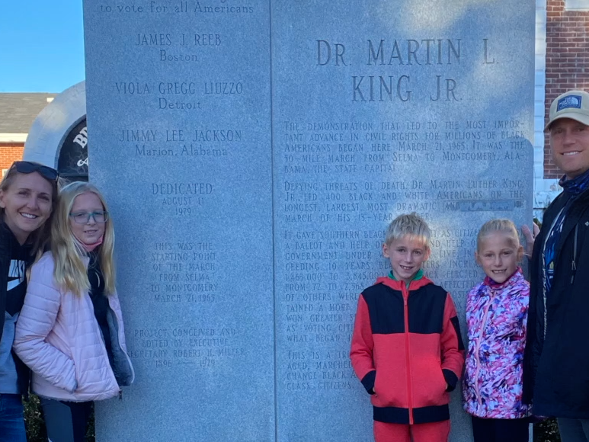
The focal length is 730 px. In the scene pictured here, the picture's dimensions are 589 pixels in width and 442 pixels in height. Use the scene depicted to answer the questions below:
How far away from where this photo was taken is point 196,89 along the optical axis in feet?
12.3

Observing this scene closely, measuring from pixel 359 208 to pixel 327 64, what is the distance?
0.76m

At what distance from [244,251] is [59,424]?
1224mm

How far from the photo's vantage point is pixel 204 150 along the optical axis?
12.4 ft

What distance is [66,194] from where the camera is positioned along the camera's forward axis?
3300 millimetres

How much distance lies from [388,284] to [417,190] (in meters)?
0.59

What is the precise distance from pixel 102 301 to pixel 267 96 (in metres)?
1.32

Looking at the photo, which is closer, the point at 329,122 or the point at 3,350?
the point at 3,350

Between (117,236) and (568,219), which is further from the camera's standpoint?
(117,236)

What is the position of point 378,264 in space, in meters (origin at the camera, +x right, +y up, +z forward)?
(0.44, -0.23, 3.81)

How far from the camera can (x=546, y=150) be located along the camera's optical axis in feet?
41.2

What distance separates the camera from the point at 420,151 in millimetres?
3823

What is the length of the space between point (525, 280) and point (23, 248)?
2.29 metres

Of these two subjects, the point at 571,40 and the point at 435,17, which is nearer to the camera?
the point at 435,17

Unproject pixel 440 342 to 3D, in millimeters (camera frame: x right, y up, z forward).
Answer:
(697, -579, 3462)

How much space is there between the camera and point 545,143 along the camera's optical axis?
1258cm

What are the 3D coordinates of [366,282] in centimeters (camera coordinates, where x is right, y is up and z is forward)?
(38, -32, 381)

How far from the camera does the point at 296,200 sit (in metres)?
3.82

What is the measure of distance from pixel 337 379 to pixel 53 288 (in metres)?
1.54

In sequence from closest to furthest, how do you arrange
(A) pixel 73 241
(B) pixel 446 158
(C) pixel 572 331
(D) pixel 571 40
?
(C) pixel 572 331 → (A) pixel 73 241 → (B) pixel 446 158 → (D) pixel 571 40

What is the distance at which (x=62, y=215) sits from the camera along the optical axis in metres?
3.24

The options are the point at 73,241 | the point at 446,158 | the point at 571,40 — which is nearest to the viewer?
the point at 73,241

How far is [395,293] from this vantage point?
11.4 feet
